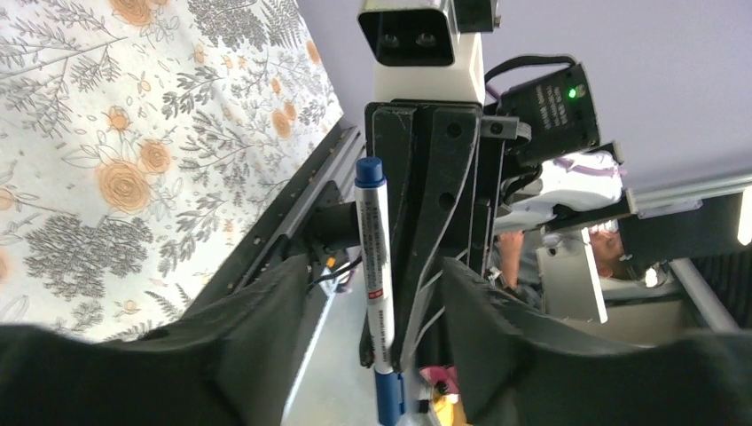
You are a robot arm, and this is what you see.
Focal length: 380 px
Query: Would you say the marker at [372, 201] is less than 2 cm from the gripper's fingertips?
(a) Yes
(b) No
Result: b
